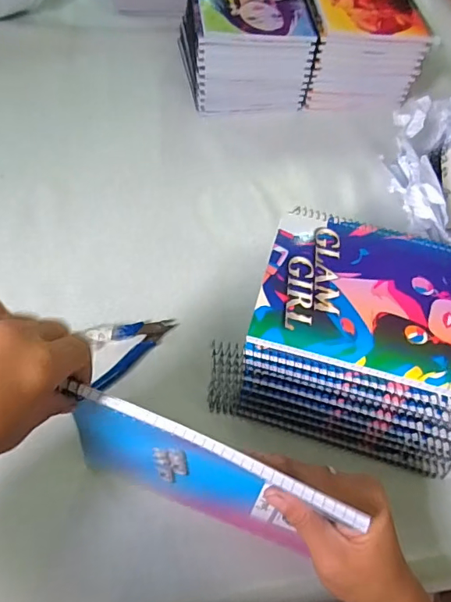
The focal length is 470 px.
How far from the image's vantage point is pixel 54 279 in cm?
50.8

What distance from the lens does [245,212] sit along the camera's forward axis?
58.2 cm

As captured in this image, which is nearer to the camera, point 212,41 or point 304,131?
point 212,41

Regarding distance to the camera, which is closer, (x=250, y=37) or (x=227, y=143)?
(x=250, y=37)

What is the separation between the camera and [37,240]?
21.24 inches

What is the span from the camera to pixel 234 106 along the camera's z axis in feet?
2.253

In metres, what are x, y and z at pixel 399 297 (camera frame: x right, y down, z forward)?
(0.145, -0.003, 0.391)

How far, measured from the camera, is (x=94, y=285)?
50.6cm

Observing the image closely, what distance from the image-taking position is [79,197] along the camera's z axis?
58.0cm

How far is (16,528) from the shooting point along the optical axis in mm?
372

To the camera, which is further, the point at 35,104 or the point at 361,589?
the point at 35,104

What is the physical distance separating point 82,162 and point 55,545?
44.6cm

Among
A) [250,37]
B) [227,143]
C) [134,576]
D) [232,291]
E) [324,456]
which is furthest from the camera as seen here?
[227,143]

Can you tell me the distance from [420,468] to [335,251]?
201mm

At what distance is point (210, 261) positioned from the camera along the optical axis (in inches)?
21.15

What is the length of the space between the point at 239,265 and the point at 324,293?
0.164m

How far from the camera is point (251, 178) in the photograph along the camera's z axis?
621mm

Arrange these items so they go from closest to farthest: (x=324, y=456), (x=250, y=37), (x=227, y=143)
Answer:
(x=324, y=456), (x=250, y=37), (x=227, y=143)

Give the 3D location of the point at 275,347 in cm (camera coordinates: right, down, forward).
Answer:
(3.8, 3.5, 36.1)

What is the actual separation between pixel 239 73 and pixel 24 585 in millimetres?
617

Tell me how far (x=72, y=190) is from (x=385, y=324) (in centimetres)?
40.9

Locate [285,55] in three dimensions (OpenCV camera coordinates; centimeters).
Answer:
(7.9, -32.5, 62.3)

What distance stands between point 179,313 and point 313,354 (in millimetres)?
181
